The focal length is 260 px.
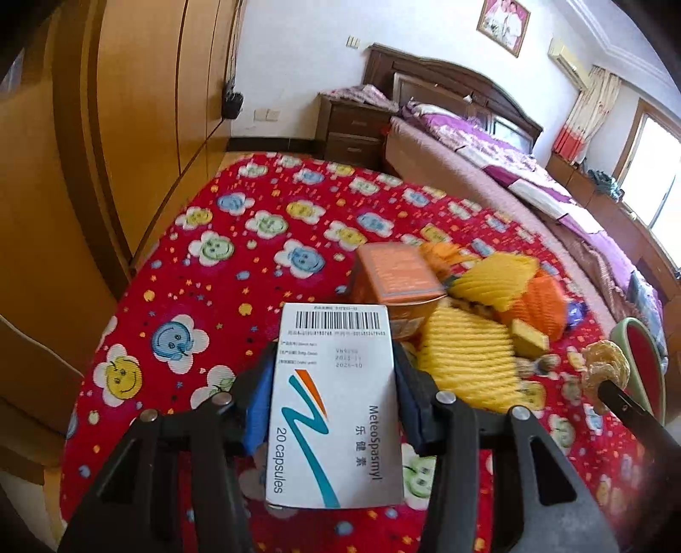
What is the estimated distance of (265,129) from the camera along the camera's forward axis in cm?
164.7

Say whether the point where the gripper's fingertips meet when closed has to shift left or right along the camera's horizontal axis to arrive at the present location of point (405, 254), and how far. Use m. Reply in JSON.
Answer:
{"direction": "right", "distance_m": 0.045}

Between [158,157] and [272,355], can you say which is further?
[158,157]

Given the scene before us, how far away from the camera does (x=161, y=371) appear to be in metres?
0.122

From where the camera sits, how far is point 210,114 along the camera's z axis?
91.0cm

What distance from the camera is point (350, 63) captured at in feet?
4.554

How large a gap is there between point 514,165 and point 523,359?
1840mm

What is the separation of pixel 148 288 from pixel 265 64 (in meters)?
1.890

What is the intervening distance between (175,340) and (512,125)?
299.7cm

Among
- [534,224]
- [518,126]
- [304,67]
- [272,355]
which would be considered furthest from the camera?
[518,126]

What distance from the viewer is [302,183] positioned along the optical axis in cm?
30.6

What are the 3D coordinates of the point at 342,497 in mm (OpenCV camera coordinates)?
(2, 68, 62)

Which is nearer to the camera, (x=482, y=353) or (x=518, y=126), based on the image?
(x=482, y=353)

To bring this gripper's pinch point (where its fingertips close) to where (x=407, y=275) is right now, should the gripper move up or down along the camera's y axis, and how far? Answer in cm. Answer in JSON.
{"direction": "up", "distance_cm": 3.8}

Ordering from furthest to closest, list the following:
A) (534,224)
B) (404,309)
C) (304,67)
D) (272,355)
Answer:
(304,67) > (534,224) > (404,309) > (272,355)

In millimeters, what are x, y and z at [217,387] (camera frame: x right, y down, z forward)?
(-67, 59, 126)

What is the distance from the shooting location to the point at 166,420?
0.062 m

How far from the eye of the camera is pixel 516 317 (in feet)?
0.598

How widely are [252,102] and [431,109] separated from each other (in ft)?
4.037

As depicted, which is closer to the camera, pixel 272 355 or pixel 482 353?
pixel 272 355

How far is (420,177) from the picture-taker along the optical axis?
1248mm

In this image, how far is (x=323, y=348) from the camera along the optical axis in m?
0.103

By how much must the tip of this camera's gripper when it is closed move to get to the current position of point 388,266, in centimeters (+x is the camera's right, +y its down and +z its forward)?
(3.1, -4.4, 2.6)

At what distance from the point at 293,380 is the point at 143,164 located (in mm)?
593

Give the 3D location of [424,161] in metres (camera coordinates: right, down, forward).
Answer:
(0.452, -0.627, 1.208)

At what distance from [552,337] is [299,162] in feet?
1.249

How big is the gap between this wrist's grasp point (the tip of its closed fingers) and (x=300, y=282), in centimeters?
7.7
